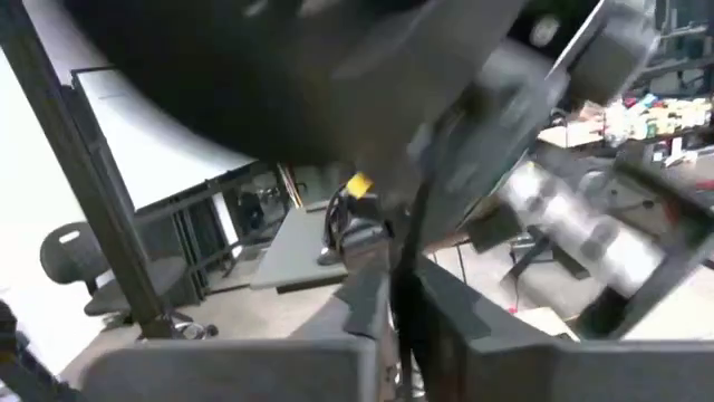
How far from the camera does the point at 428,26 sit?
0.08 m

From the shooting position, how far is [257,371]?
1.38 inches

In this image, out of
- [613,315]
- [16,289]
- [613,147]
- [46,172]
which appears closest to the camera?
[613,315]

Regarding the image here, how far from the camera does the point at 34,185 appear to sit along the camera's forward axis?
233.3 cm

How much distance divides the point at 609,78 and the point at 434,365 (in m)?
0.13

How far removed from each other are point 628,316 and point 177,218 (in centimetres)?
296.6

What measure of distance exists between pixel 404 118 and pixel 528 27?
0.09 metres

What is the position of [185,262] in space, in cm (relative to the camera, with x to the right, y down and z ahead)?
(-100.5, 34.5, 201.7)

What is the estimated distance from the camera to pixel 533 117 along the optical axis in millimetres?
105

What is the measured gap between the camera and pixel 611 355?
0.113ft

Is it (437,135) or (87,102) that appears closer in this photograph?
(437,135)

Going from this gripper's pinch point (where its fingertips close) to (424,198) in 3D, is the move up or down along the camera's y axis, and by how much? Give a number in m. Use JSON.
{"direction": "up", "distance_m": 0.020}

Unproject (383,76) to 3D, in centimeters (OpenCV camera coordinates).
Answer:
(0.4, -2.9, 8.3)

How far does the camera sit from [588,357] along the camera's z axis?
0.04 metres

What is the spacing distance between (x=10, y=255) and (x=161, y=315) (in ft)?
7.72

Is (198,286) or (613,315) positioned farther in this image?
(198,286)

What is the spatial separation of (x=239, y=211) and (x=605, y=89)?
11.222ft

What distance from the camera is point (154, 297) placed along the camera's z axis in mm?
603

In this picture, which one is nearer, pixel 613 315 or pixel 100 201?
pixel 613 315

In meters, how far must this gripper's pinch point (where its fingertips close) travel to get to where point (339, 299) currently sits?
0.04

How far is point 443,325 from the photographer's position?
67 mm

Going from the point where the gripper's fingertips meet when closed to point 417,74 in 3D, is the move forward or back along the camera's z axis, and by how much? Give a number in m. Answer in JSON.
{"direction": "back", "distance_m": 0.021}

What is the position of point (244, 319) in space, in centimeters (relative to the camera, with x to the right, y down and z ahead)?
(-81.4, 80.7, 244.7)

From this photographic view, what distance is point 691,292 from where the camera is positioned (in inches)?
72.42

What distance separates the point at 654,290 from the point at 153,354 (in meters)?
0.12

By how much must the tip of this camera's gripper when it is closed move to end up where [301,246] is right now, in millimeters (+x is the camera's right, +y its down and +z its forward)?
(-211, 125, 1048)

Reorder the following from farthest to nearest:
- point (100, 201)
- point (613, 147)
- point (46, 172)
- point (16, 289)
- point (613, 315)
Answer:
point (46, 172) > point (16, 289) > point (613, 147) > point (100, 201) > point (613, 315)
